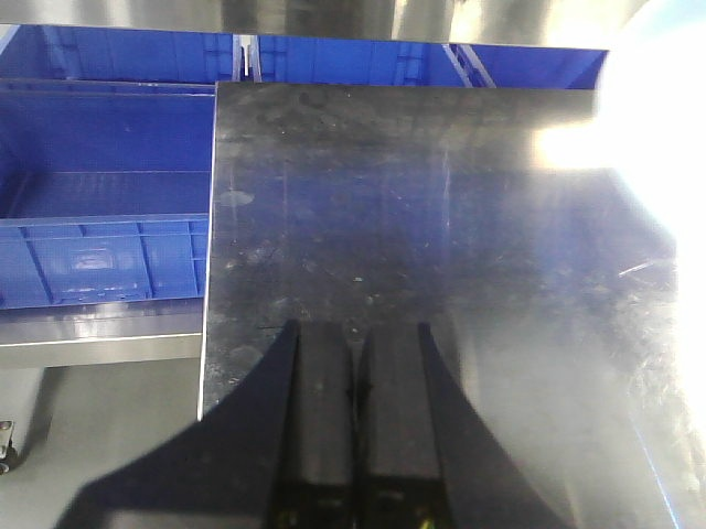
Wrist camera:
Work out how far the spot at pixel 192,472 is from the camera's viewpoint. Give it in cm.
6.9 cm from the camera.
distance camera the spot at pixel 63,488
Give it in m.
Depth: 0.990 m.
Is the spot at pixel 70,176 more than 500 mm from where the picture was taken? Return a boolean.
True
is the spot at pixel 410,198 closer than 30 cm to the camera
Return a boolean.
False
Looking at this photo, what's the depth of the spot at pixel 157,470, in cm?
Roughly 6.8 cm.
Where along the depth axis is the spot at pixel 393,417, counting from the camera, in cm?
The spot at pixel 393,417 sits about 8.7 cm away.
